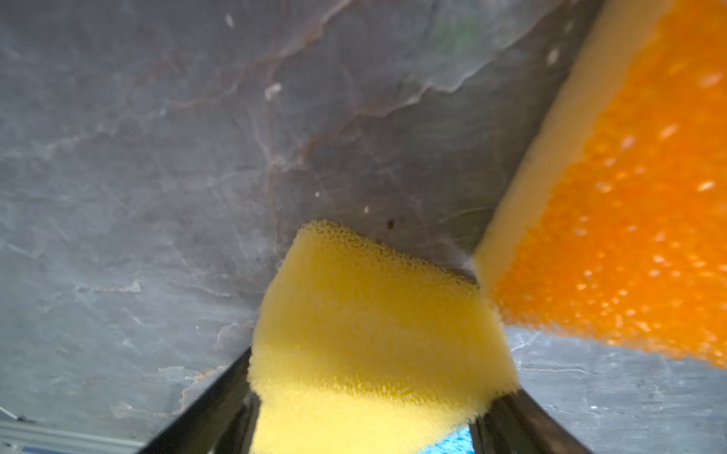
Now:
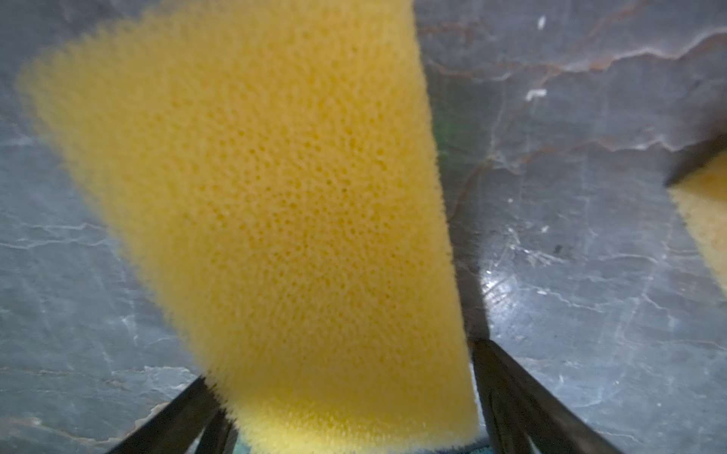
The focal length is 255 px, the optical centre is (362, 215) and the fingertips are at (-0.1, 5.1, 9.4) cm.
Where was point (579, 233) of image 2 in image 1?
[403, 204]
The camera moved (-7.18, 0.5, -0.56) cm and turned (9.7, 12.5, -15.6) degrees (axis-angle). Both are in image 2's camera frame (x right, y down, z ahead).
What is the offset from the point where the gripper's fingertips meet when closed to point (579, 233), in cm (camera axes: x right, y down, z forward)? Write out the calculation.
In image 1: (403, 204)
Lens distortion: small
Without the rotation = (403, 204) rotated by (-9.7, -12.5, 15.6) degrees = (343, 251)
Disparity in x = 343 - 579 = -236 px
Pixels from centre = 343 - 362 = -19 px
Depth = (focal length * move right - pixels from centre * move ahead) / disparity = (255 * (-7.18) - (-19) * (-0.56)) / (-236) = (-1830.9 - 10.64) / (-236) = -1841.54 / (-236) = 7.8 cm
Right of the camera = (x - centre x) * depth / focal length = (579 - 362) * 7.8 / 255 = 6.6 cm
Down from the camera = (y - centre y) * depth / focal length = (233 - 215) * 7.8 / 255 = 0.6 cm
From the fingertips = (right, down, depth) - fingertips = (6.6, 0.6, 7.8) - (-0.1, 5.1, 9.4) = (6.7, -4.5, -1.6) cm
Would closing now pinch that exact spot? no
